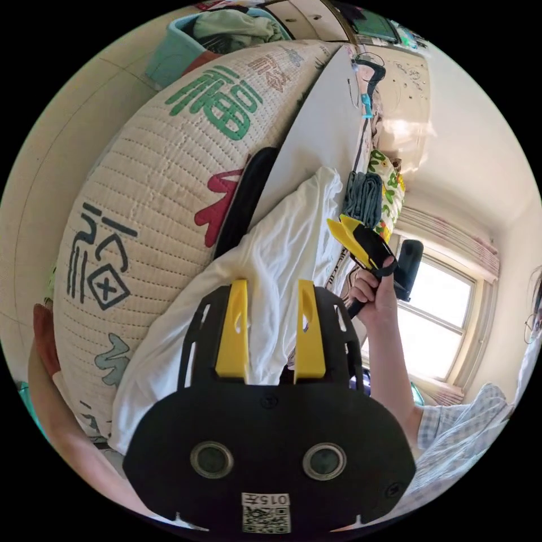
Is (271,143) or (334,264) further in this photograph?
(334,264)

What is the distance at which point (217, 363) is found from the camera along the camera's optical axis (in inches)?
2.49

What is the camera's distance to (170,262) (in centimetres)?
12.9

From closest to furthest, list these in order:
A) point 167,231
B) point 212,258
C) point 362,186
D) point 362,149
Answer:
point 167,231 → point 212,258 → point 362,186 → point 362,149

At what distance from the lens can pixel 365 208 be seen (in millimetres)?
530

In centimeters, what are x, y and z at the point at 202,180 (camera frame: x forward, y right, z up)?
(12.6, -6.7, 9.1)

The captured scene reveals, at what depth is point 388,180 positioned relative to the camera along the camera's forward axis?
105.2 cm

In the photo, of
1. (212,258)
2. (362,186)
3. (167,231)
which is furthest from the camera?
(362,186)

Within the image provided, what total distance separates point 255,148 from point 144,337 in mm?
246

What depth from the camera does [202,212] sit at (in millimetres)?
140

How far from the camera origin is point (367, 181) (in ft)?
1.676

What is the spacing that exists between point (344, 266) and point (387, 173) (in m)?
1.060

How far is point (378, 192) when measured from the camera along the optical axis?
50.1 centimetres

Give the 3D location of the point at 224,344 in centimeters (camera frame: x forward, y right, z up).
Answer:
(7.2, -2.4, -3.3)

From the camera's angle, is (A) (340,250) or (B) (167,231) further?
(A) (340,250)

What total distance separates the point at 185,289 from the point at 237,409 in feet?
0.425

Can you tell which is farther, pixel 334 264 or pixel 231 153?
pixel 334 264

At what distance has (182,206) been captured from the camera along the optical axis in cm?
12.0

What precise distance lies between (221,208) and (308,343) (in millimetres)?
153

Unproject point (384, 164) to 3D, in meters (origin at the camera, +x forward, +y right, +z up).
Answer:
(0.983, 0.987, 0.990)

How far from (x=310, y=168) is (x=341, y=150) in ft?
0.959

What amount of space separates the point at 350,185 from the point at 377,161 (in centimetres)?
96.8

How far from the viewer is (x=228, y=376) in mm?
60
